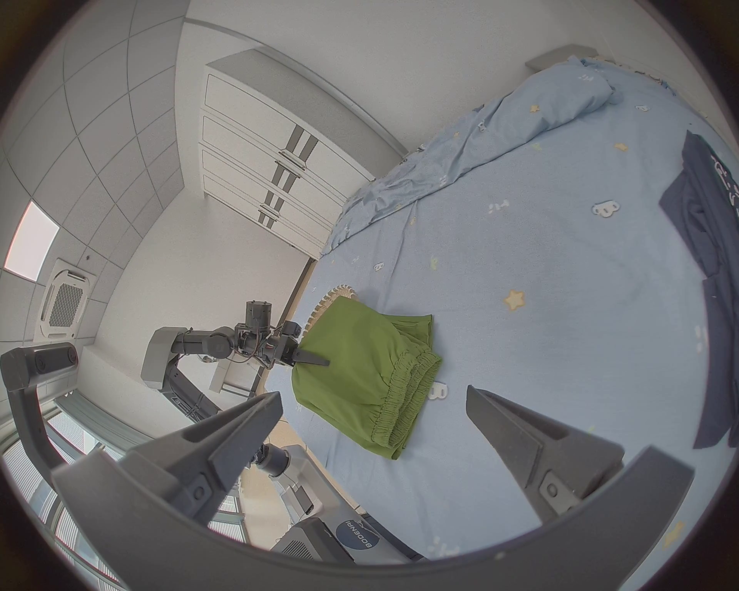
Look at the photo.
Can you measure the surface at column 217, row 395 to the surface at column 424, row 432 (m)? The real-world distance between the surface at column 217, row 395 and the surface at column 424, row 432 is approximately 3.755 m.
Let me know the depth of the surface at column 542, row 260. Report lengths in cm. In camera coordinates, the surface at column 542, row 260 has a depth of 26.0 cm.
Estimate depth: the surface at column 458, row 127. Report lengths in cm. The surface at column 458, row 127 sits 57.9 cm from the camera.
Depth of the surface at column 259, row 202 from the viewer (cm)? The distance between the lens and the surface at column 259, row 202 is 185.4 cm.
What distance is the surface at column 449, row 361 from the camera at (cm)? Looking through the camera, the surface at column 449, row 361 is about 32.0 cm away.
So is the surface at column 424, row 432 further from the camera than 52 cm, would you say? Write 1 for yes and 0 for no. 0
